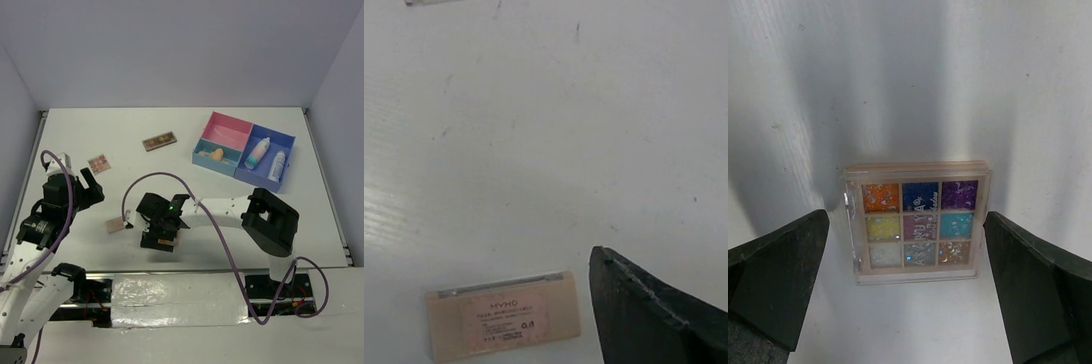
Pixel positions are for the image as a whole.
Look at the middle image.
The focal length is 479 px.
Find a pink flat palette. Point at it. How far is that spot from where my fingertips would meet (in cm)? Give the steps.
Where the fingertips would meet: at (467, 254), depth ≈ 14.9 cm
Pink flat palette: at (501, 315), depth ≈ 31.9 cm
Forward = object depth - fingertip depth = 31.9 - 14.9 = 17.0 cm
Right of the fingertips ≈ 1.6 cm
Down from the fingertips ≈ 6.0 cm
Straight-line distance = sqrt(forward^2 + right^2 + down^2) = sqrt(17.0^2 + 1.6^2 + 6.0^2) = 18.1 cm
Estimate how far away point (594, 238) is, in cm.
35.2
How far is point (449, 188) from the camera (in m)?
0.33
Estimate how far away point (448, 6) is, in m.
0.34
